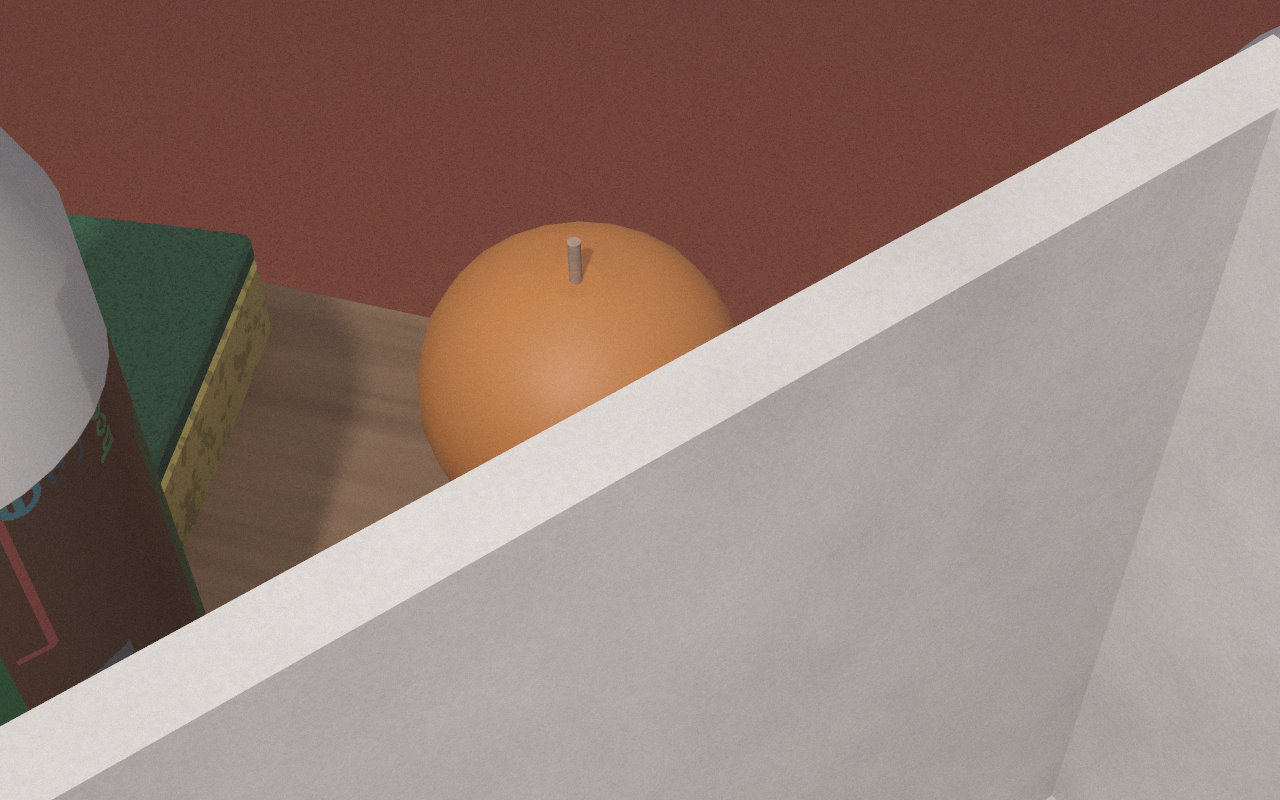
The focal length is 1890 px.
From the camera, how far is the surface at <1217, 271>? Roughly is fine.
About 0.24 m.
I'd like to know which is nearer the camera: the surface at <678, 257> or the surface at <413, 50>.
The surface at <678, 257>.
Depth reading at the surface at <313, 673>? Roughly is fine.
About 0.17 m.
